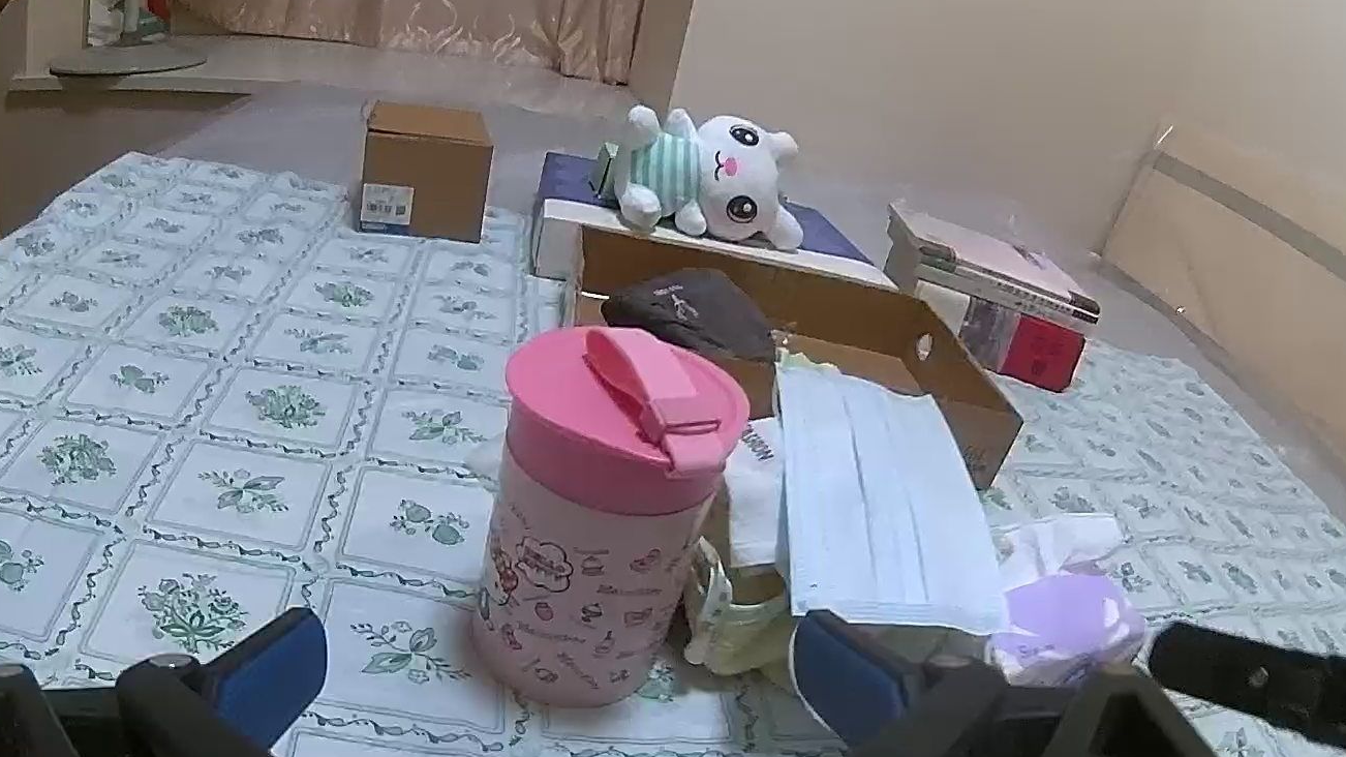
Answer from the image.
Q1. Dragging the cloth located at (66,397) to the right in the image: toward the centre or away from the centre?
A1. toward the centre

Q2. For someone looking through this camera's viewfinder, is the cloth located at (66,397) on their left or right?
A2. left

